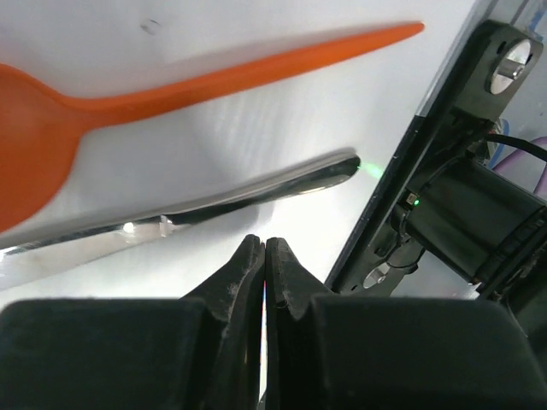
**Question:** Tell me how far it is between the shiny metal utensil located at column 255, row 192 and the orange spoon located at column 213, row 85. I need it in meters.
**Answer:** 0.055 m

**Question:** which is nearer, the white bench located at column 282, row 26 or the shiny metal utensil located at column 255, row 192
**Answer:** the white bench

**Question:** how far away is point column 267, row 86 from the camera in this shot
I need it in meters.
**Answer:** 0.115 m

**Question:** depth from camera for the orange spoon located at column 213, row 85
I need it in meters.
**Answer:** 0.098 m

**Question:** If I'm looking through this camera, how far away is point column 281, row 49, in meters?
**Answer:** 0.110 m

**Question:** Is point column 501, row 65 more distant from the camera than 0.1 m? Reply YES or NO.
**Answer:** YES

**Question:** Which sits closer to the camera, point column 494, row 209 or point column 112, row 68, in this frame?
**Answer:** point column 112, row 68

